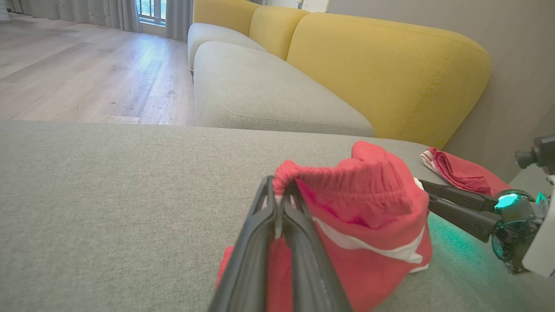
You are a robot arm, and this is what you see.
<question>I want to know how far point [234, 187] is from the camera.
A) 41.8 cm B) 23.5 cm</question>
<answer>B) 23.5 cm</answer>
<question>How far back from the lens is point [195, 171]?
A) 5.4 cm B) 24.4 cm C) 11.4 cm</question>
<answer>B) 24.4 cm</answer>
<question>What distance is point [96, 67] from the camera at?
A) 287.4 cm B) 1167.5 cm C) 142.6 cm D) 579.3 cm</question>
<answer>C) 142.6 cm</answer>
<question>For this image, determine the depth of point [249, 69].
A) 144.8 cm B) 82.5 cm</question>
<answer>B) 82.5 cm</answer>
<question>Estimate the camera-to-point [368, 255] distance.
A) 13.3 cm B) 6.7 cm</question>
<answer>A) 13.3 cm</answer>
